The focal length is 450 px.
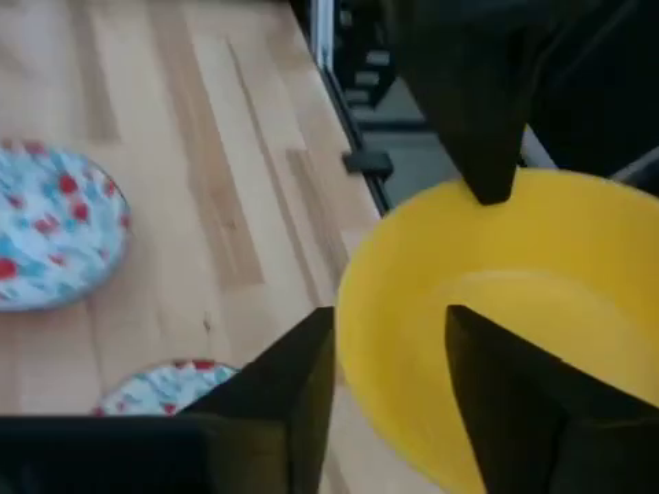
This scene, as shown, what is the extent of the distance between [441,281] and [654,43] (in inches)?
86.55

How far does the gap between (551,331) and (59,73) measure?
0.45 metres

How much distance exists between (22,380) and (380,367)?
0.27 meters

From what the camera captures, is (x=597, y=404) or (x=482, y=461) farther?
(x=482, y=461)

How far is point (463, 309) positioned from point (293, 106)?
1.433 ft

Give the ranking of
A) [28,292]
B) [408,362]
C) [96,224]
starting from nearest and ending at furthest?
[408,362] → [28,292] → [96,224]

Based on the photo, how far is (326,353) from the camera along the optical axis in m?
0.08

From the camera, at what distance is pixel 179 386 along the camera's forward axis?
0.29 meters

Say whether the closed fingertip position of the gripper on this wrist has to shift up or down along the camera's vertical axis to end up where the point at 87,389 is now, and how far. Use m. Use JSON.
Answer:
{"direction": "down", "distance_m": 0.075}

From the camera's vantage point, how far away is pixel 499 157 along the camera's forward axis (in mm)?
148

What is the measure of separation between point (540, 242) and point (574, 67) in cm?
235.0

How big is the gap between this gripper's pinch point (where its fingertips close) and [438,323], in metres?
0.05

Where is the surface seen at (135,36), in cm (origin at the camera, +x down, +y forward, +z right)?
(-21.4, 46.2, -19.7)

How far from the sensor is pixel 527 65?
128mm

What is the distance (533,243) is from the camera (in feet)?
0.53

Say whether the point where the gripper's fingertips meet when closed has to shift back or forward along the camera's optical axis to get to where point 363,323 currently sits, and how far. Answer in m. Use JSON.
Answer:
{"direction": "forward", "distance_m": 0.022}

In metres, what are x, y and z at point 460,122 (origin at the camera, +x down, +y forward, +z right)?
(-0.040, 0.141, 0.042)

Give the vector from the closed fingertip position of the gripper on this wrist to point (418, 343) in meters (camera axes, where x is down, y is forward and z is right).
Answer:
(0.012, 0.036, 0.013)

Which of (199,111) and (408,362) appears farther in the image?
(199,111)

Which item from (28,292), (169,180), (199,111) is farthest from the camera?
(199,111)

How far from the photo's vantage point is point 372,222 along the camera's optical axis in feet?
1.50

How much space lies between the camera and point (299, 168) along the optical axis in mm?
459

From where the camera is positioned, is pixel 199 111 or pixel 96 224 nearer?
pixel 96 224

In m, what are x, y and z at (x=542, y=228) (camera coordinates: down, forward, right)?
(-0.007, 0.159, 0.078)

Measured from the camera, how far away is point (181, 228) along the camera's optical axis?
0.38 metres

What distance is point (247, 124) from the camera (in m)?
0.46

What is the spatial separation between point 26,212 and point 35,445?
0.35 m
